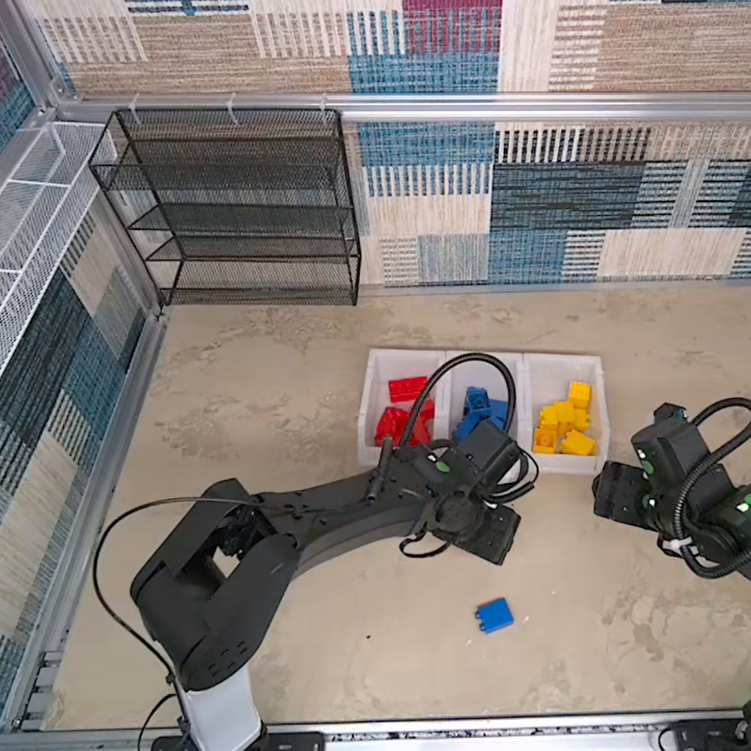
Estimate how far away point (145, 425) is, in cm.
105.9
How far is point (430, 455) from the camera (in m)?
0.674
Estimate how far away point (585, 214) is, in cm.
115.3
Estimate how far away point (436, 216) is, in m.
1.152
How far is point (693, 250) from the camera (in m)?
1.214
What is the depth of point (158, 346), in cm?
117.2
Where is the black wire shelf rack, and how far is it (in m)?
(224, 206), 1.118 m
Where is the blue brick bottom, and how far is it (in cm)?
(493, 616), 85.2 cm
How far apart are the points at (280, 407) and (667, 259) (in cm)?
74.9
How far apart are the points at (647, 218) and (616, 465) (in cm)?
56.4
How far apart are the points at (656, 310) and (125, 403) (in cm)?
95.3
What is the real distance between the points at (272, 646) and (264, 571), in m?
0.450
